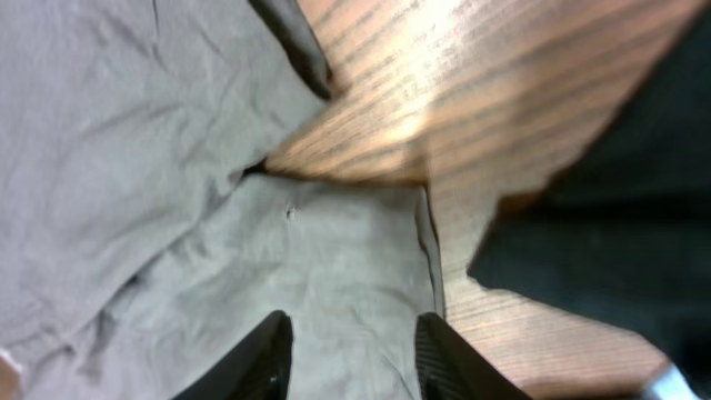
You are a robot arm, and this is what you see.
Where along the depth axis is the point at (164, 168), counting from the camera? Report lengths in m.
approximately 0.199 meters

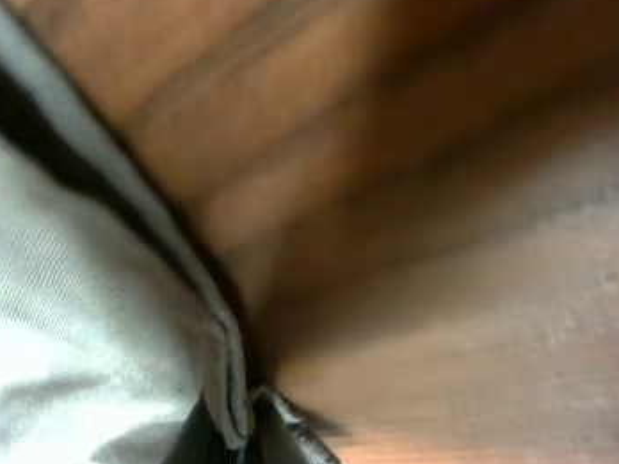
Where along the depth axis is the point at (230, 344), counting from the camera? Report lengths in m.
approximately 0.104 meters

